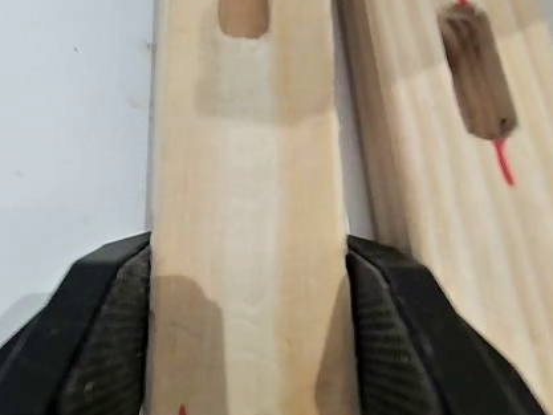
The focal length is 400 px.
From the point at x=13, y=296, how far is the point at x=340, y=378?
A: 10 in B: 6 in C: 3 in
C: 3 in
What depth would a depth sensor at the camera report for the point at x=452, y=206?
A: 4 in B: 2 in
A: 4 in
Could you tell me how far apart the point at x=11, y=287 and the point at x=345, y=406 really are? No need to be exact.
3 in.
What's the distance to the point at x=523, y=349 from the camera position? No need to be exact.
3 in.
